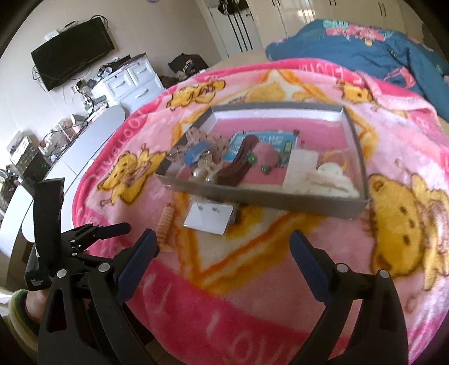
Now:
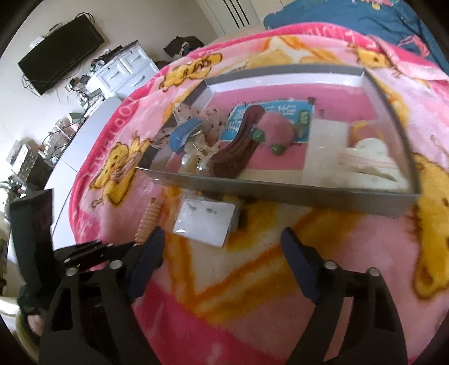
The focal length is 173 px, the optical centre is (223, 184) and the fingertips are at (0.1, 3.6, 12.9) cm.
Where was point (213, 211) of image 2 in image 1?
[217, 210]
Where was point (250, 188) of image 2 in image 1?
[244, 194]
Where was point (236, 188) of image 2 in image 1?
[234, 194]
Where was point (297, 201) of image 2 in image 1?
[277, 205]
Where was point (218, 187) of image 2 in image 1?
[220, 194]
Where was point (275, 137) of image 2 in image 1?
[264, 161]
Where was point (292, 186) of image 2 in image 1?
[273, 193]
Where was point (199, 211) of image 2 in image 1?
[205, 210]
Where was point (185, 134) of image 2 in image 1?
[198, 153]
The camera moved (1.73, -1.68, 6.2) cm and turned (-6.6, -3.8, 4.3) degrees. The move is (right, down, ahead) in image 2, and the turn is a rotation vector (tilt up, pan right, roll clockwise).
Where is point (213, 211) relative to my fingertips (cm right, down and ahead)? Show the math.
Match in image 1: (217, 210)
Lens distortion: small
Without the rotation = (217, 210) rotated by (6.6, 3.8, -4.3) degrees = (230, 190)
Parallax in y = 190 - 211 = -21 px
Pixels from centre = 190 - 184 = 6 px
Depth = (focal length * move down - pixels from centre * move ahead) / parallax = (173 * (-1.68) - 6 * 6.2) / (-21) = (-290.64 - 37.2) / (-21) = -327.84 / (-21) = 15.6 cm
Right of the camera = (x - centre x) * depth / focal length = (213 - 223) * 15.6 / 173 = -0.9 cm
Down from the camera = (y - centre y) * depth / focal length = (211 - 184) * 15.6 / 173 = 2.4 cm
Offset = (right, down, depth) - fingertips = (-0.9, 2.4, 15.6) - (0.1, 3.6, 12.9) = (-1.0, -1.2, 2.7) cm
Between the fingers? no
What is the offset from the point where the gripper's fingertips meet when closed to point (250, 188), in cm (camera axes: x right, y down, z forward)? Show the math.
Match in image 1: (244, 194)
Lens distortion: small
Without the rotation = (244, 194) rotated by (6.6, 3.8, -4.3) degrees = (256, 172)
Parallax in y = 172 - 188 = -16 px
Pixels from centre = 172 - 184 = -12 px
Depth = (focal length * move down - pixels from centre * move ahead) / parallax = (173 * (-1.68) - (-12) * 6.2) / (-16) = (-290.64 - (-74.4)) / (-16) = -216.24 / (-16) = 13.5 cm
Right of the camera = (x - centre x) * depth / focal length = (250 - 223) * 13.5 / 173 = 2.1 cm
Down from the camera = (y - centre y) * depth / focal length = (188 - 184) * 13.5 / 173 = 0.3 cm
Offset = (right, down, depth) - fingertips = (2.1, 0.3, 13.5) - (0.1, 3.6, 12.9) = (2.0, -3.3, 0.6) cm
Between the fingers? no
